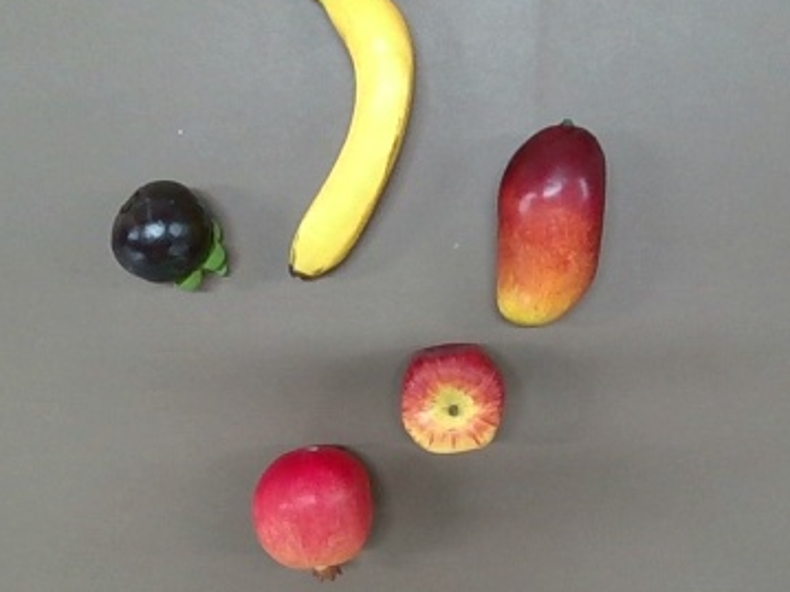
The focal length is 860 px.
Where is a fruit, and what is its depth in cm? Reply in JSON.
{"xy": [555, 177], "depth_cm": 48.5}
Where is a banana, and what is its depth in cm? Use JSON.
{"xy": [368, 23], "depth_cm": 49.5}
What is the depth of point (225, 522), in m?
0.600
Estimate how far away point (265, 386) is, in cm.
57.8
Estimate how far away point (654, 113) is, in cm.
52.7
